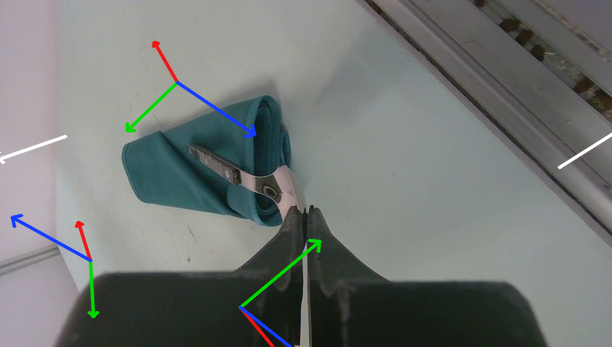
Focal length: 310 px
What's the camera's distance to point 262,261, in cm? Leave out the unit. 8.2
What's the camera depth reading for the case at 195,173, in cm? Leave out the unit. 30.2
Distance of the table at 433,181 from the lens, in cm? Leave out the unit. 18.2
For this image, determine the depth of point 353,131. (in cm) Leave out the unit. 20.7
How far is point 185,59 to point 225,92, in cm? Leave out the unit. 6.7
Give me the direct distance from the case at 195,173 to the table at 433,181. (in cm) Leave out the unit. 22.0
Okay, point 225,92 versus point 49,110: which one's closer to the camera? point 225,92
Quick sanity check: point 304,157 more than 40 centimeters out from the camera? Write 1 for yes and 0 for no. 0
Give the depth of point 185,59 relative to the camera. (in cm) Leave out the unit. 30.6
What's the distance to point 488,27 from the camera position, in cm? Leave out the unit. 14.9
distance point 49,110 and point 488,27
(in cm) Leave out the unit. 76.6
